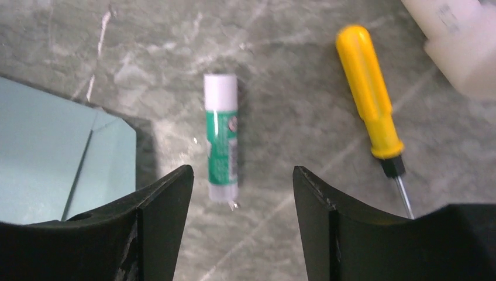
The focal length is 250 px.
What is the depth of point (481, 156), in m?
0.176
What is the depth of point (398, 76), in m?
0.162
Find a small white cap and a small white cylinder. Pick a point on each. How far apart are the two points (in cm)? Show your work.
Small white cap: at (219, 83), depth ≈ 14.8 cm
Small white cylinder: at (441, 17), depth ≈ 12.9 cm
Difference in the image plane ≈ 12.1 cm
Depth difference = 14.8 - 12.9 = 1.9 cm
Total distance = √(difference in the image plane² + depth difference²) = √(12.1² + 1.9²) = 12.2 cm
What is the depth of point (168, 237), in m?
0.105
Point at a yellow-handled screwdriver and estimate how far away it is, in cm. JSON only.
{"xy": [354, 41], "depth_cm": 14.3}
